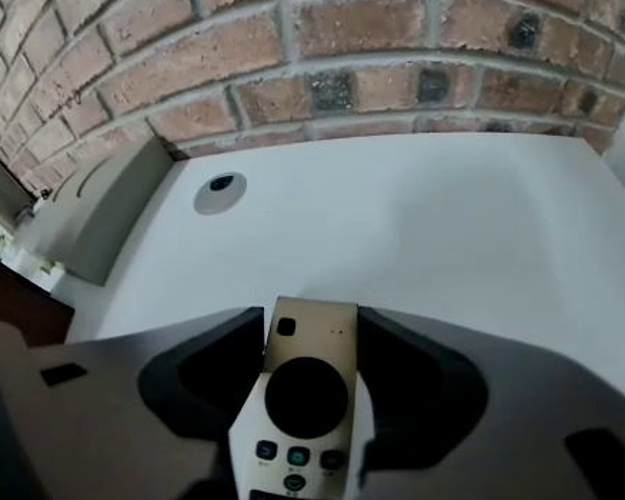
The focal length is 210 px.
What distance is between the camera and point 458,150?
0.581 ft

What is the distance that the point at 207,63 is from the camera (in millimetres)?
143

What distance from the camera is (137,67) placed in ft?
0.448

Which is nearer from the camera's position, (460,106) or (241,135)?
(460,106)

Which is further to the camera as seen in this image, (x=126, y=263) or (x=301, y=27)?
(x=126, y=263)

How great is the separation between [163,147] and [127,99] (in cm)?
7.7

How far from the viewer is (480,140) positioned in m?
0.179

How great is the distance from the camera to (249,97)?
0.176 m

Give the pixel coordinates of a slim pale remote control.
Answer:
(301, 415)

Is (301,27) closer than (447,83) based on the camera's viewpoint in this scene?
Yes

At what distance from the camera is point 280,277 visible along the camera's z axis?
149 millimetres

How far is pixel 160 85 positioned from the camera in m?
0.157

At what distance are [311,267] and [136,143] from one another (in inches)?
10.78

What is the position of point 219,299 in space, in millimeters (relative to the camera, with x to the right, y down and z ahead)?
(-66, 36, 148)

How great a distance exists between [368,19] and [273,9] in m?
0.078

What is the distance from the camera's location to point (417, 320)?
79mm

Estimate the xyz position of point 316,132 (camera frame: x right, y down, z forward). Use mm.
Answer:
(4, -126, 209)
